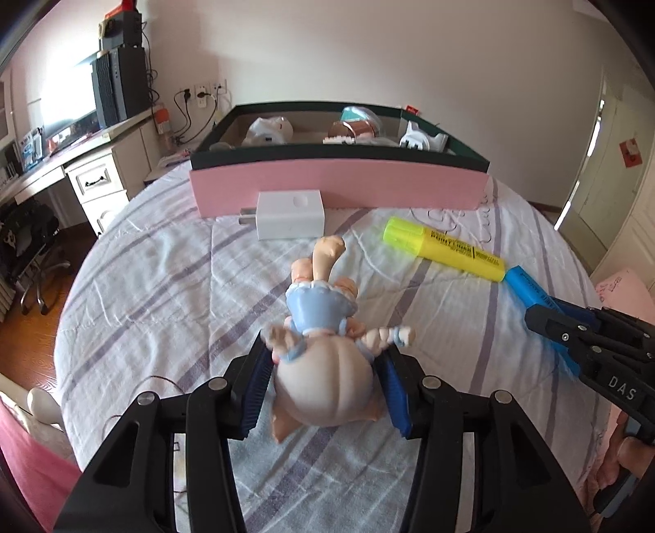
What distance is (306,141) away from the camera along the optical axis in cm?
33.4

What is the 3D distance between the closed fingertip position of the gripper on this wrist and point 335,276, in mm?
44

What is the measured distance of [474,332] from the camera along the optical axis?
5.21 inches

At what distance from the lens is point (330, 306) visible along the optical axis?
0.349 feet

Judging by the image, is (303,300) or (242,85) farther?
(242,85)

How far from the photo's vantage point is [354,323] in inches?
4.30

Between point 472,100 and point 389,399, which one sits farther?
point 472,100

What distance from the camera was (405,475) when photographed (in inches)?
3.06

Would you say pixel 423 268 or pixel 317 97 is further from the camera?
pixel 317 97

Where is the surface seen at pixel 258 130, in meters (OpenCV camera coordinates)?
(-0.071, -0.156, 0.246)

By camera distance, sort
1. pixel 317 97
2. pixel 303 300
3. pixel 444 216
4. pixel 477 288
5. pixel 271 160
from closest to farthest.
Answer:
1. pixel 303 300
2. pixel 477 288
3. pixel 271 160
4. pixel 444 216
5. pixel 317 97

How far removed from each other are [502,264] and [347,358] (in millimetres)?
157

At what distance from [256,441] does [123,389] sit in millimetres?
79

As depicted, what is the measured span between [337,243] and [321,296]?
2.8 centimetres

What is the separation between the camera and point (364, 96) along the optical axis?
3.731 ft

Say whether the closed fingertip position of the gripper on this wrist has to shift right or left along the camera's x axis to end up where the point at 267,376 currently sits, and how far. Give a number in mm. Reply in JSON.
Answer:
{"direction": "left", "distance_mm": 21}

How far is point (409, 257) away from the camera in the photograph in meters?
0.18

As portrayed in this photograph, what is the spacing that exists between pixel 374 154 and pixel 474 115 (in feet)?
5.68

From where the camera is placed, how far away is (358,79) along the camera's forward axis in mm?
1061

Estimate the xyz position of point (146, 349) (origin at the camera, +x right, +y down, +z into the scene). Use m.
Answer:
(-0.098, 0.045, 0.112)

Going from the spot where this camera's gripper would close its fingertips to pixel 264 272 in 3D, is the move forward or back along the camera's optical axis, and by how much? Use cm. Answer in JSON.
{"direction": "forward", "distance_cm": 2.8}

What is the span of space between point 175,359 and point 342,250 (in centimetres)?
10.4

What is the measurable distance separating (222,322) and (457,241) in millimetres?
175

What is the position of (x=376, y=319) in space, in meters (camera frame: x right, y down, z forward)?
(0.031, 0.028, 0.138)

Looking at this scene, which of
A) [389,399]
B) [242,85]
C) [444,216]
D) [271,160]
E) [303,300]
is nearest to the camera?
[389,399]

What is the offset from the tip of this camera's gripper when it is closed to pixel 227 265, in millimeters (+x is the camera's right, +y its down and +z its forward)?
(-62, -37, 30)

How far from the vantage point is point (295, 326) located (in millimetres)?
108
